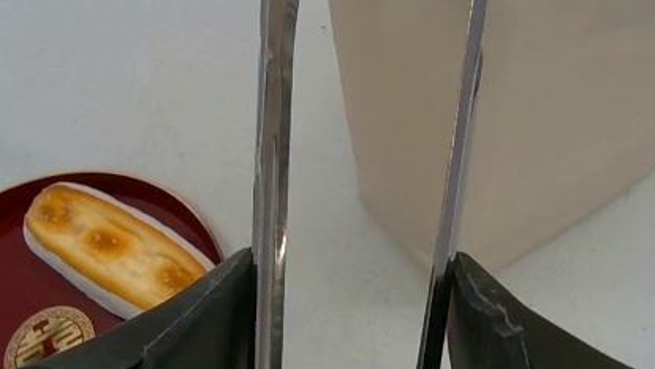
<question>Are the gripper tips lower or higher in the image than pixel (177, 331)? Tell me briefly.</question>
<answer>The gripper tips are higher in the image.</answer>
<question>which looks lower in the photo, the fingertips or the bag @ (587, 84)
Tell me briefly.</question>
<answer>The fingertips are lower in the photo.</answer>
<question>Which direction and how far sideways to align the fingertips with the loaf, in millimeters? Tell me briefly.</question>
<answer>Roughly 186 millimeters left.</answer>
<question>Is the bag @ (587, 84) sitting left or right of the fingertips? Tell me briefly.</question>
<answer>Hmm, right.</answer>
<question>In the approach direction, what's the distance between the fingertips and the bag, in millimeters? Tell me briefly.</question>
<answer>143 millimeters or so.</answer>
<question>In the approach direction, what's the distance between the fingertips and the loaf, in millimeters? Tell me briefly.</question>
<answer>Something like 172 millimeters.</answer>
